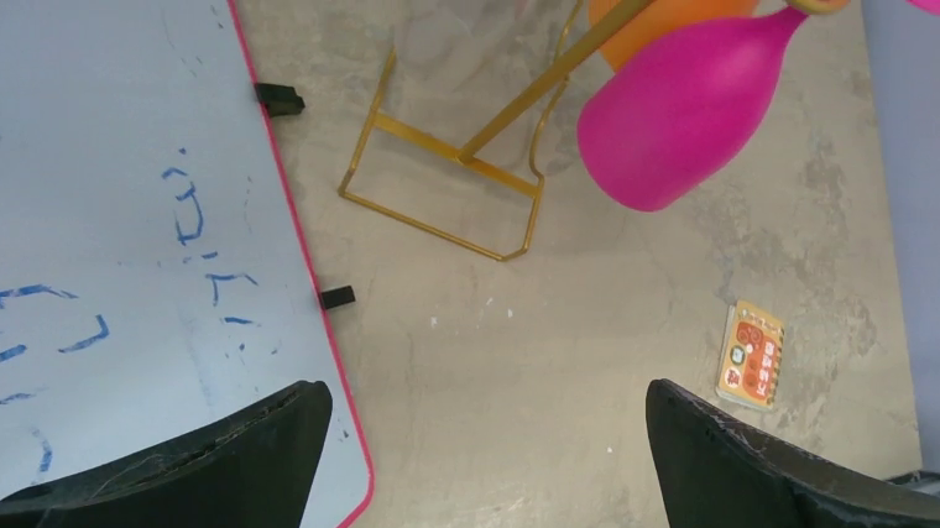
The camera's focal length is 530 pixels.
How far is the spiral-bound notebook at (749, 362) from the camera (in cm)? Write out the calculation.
True size ≈ 11.1 cm
Edges: (743, 404), (759, 308)
Apparent size = sqrt((759 - 743)^2 + (404 - 308)^2) = 97 px
Distance from the camera = focal length * true size / apparent size = 530 * 11.1 / 97 = 60.6 cm
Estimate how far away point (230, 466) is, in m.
0.096
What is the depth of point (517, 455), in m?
0.465
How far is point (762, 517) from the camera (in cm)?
8.0
